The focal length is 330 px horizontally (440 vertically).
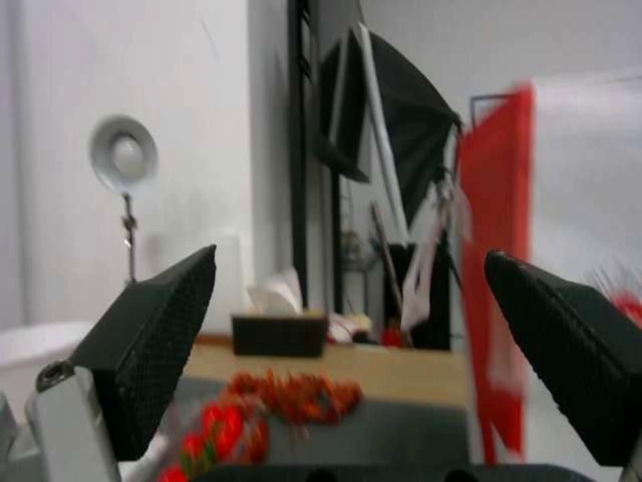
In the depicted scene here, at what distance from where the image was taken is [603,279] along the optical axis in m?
0.177

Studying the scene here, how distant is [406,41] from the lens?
256.5 cm

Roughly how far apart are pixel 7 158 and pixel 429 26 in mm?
2594

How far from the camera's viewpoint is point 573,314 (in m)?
0.082

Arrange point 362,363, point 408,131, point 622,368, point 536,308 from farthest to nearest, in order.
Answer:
1. point 408,131
2. point 362,363
3. point 536,308
4. point 622,368

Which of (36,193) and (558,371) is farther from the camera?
(36,193)

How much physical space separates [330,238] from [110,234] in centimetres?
78.6

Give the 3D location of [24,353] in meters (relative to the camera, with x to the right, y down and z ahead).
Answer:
(-0.643, 0.182, 0.694)

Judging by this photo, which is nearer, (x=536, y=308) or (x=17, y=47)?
(x=536, y=308)

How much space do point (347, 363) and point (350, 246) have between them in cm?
139.3

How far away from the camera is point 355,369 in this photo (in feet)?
2.336

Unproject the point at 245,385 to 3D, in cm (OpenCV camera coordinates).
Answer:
(-13.9, 19.8, 58.9)

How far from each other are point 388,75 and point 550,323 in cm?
132.3

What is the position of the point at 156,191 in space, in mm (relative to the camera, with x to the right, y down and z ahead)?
(-508, -113, 994)

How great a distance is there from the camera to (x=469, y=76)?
2.410 metres

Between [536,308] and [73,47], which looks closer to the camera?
[536,308]

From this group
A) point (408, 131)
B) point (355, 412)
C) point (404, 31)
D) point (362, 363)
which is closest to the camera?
point (355, 412)

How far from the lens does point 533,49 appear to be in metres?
2.270

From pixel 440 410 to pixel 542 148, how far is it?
0.456 m

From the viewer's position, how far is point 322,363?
74.7cm

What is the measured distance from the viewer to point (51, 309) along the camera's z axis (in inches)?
44.28

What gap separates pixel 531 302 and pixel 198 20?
3.508ft

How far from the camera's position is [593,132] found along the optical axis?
175mm
